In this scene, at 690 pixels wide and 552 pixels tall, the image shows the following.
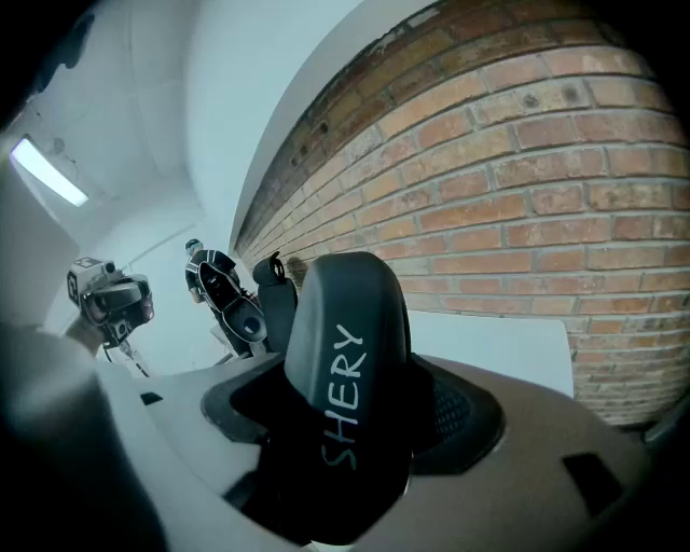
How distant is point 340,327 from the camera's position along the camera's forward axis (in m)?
0.08

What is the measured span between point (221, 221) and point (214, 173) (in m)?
0.59

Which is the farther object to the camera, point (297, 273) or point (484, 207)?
point (297, 273)

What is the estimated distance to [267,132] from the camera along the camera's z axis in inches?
13.64

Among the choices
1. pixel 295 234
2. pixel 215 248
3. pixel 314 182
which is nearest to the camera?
pixel 314 182

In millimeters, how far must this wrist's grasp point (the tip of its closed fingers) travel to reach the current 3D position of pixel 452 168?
379

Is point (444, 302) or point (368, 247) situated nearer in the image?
point (444, 302)

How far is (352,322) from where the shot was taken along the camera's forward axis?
84mm

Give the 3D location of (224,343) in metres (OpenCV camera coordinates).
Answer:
(-1.329, 0.744, 1.491)

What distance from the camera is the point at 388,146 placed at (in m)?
0.31

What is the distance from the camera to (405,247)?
432 mm

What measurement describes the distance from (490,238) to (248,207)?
3.829 feet

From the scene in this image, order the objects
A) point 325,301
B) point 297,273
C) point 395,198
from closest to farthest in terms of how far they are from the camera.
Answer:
point 325,301 < point 395,198 < point 297,273

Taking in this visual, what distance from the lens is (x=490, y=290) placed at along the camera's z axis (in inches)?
12.73

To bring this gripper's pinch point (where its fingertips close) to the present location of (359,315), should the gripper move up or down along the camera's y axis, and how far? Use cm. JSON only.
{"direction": "up", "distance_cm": 3.2}

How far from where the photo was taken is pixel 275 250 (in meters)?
1.09

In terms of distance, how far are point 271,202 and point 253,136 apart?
0.43 metres

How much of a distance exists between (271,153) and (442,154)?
542mm

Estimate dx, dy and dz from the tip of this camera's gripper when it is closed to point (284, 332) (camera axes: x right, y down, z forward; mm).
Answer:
(-331, 260, 739)

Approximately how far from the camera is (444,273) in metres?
0.39

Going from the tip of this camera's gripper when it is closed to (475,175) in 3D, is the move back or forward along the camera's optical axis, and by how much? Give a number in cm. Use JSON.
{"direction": "forward", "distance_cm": 12.8}

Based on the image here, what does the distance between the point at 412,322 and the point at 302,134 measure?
2.323 feet

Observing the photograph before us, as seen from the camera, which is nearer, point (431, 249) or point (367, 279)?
point (367, 279)

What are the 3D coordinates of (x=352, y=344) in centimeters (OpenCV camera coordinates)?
(0.3, 3.5, 7.9)

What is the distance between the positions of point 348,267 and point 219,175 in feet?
3.75

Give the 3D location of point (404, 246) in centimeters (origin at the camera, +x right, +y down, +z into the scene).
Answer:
(16.4, -8.2, 43.2)

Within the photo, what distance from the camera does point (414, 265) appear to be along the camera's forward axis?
44.2 centimetres
